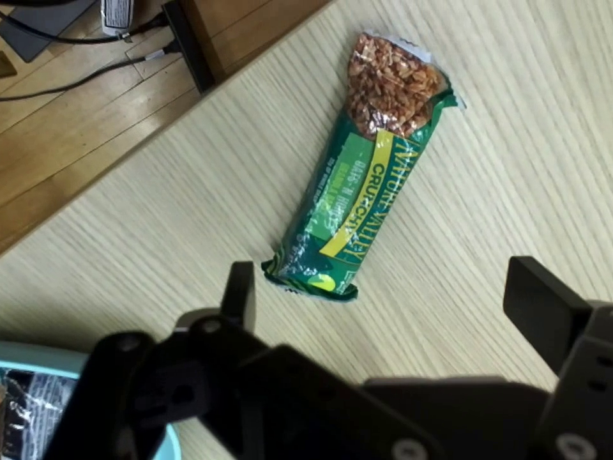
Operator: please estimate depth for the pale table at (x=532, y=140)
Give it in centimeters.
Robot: About 24.0cm.
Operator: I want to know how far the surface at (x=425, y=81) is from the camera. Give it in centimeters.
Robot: About 20.9cm.
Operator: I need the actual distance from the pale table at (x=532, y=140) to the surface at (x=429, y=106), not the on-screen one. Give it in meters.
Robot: About 0.067m.
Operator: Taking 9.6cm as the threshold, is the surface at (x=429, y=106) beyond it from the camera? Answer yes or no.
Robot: Yes.
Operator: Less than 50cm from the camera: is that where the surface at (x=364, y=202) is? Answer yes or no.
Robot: Yes.
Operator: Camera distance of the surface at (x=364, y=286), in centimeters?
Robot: About 27.1cm.
